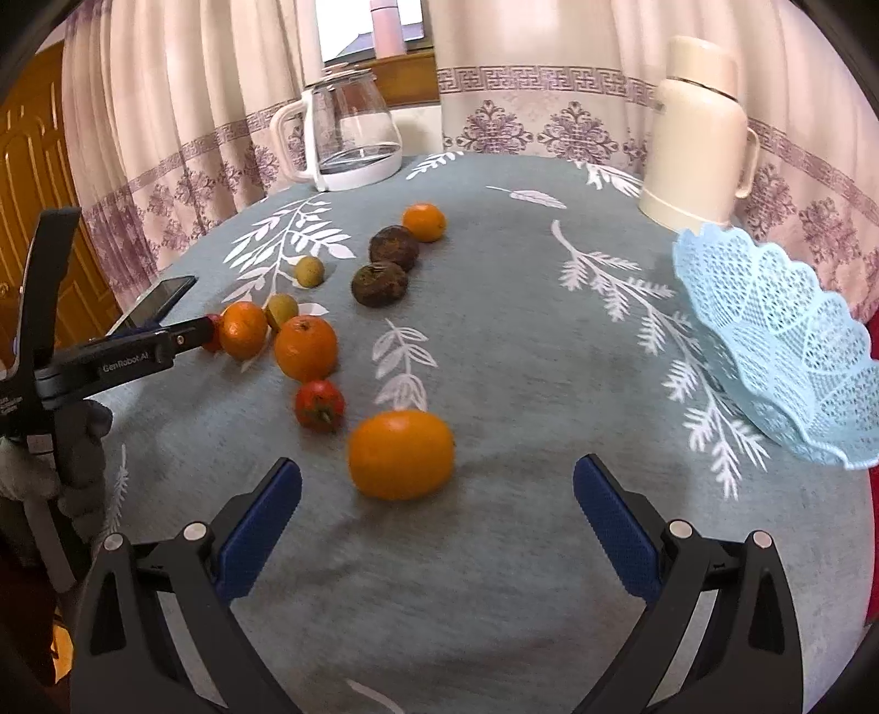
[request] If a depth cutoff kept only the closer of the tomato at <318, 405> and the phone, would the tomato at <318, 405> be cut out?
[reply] no
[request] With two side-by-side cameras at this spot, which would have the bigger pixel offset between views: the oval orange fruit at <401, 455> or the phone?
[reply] the oval orange fruit
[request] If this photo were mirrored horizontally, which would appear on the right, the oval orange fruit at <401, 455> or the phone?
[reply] the phone
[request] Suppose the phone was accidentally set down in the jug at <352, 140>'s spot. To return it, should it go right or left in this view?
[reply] left
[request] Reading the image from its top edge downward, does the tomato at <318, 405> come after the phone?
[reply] yes
